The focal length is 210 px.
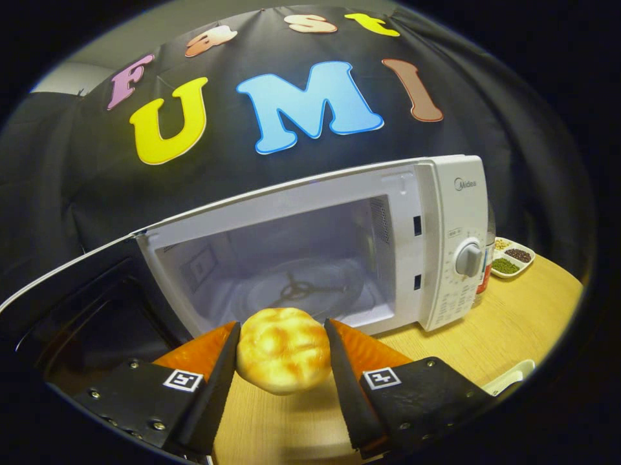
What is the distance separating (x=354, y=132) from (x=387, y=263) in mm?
398

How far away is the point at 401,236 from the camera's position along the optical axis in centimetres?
20.9

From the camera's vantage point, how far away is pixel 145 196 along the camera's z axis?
484 mm

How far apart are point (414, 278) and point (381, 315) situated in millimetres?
74

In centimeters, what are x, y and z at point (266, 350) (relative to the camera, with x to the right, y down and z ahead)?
(-2.4, 7.9, 10.3)

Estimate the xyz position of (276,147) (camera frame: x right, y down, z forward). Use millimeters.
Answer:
(-77, -238, 473)

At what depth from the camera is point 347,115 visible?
0.45 metres

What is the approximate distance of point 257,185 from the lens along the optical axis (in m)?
0.50

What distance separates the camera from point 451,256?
18.3cm

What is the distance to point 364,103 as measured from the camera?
17.50 inches

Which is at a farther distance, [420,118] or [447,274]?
[420,118]

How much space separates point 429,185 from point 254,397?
333 mm

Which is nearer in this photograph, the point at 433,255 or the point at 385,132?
the point at 433,255

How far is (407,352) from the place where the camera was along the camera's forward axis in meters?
0.21

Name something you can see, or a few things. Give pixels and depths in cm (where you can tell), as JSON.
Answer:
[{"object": "golden bread bun", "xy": [283, 349], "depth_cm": 10.7}, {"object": "white microwave", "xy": [446, 214], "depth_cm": 16.8}, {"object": "glass turntable", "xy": [305, 290]}, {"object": "wooden table", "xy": [511, 323]}, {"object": "small white dish", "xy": [513, 259]}, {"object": "round knob", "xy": [469, 259]}]

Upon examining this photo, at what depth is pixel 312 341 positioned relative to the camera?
0.371ft

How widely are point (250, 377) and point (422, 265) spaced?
211 mm

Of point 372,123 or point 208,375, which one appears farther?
point 372,123
